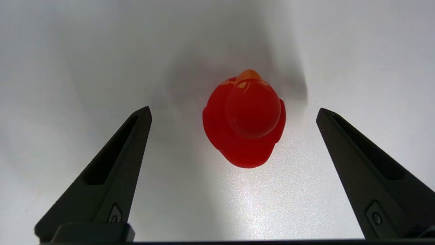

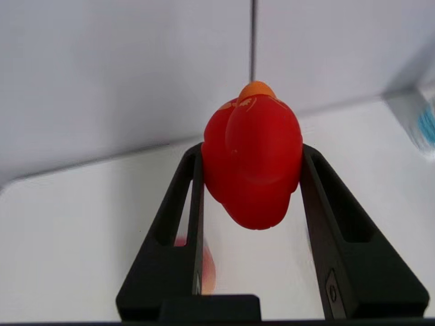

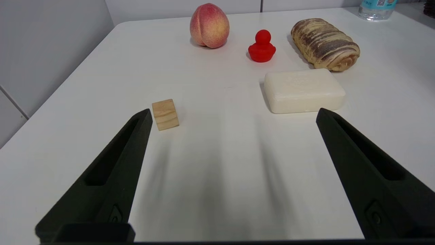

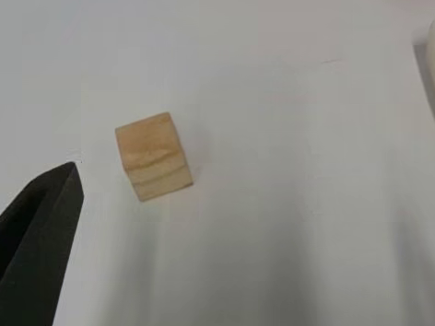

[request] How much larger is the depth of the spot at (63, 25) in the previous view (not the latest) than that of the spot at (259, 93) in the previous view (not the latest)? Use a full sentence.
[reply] The distance from the camera to the spot at (63, 25) in the previous view (not the latest) exceeds that to the spot at (259, 93) in the previous view (not the latest) by 77 mm.
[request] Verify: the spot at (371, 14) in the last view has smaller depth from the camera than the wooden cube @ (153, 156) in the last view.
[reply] No.
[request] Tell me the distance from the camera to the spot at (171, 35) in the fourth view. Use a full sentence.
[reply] Looking through the camera, the spot at (171, 35) in the fourth view is about 347 mm away.
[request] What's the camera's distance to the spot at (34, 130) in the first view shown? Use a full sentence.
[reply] The range from the camera to the spot at (34, 130) in the first view shown is 123 mm.
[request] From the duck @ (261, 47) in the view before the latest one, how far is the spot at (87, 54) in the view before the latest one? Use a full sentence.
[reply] The segment joining the duck @ (261, 47) in the view before the latest one and the spot at (87, 54) in the view before the latest one has a length of 363 mm.
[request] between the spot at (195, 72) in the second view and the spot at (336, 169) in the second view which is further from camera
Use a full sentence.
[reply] From the camera's viewpoint, the farther of the spot at (195, 72) in the second view and the spot at (336, 169) in the second view is the spot at (336, 169) in the second view.
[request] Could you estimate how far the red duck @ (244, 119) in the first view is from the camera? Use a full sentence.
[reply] The red duck @ (244, 119) in the first view appears at a camera distance of 95 mm.
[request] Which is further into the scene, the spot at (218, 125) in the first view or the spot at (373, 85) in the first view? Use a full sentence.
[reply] Checking the spot at (218, 125) in the first view against the spot at (373, 85) in the first view, the farther from the camera turns out to be the spot at (373, 85) in the first view.
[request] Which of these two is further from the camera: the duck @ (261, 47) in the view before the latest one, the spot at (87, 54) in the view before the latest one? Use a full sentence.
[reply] Between the duck @ (261, 47) in the view before the latest one and the spot at (87, 54) in the view before the latest one, the more distant from the lens is the spot at (87, 54) in the view before the latest one.
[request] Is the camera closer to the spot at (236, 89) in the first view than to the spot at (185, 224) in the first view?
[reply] Yes.
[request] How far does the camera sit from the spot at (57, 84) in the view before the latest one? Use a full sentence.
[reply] Measured from the camera, the spot at (57, 84) in the view before the latest one is 357 mm away.
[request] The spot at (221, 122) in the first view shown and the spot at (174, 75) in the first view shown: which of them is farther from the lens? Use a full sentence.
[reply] Comparing the spot at (174, 75) in the first view shown and the spot at (221, 122) in the first view shown, the more distant object is the spot at (174, 75) in the first view shown.
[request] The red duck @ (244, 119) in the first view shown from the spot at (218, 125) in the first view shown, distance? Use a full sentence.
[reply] In the real scene, the red duck @ (244, 119) in the first view shown and the spot at (218, 125) in the first view shown are separated by 17 mm, point to point.
